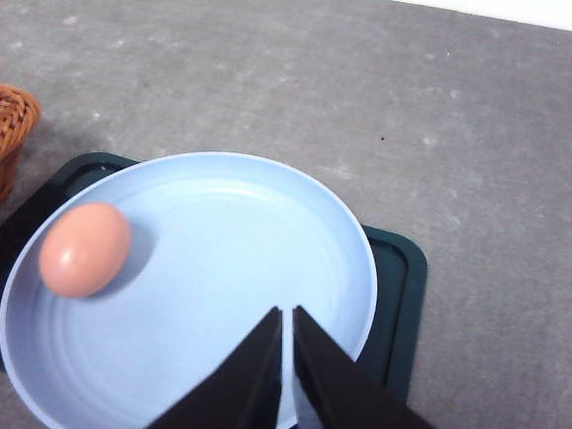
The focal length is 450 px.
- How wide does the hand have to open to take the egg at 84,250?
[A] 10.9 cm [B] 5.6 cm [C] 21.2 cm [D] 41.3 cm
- B
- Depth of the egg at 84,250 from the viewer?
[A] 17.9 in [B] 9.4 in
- B
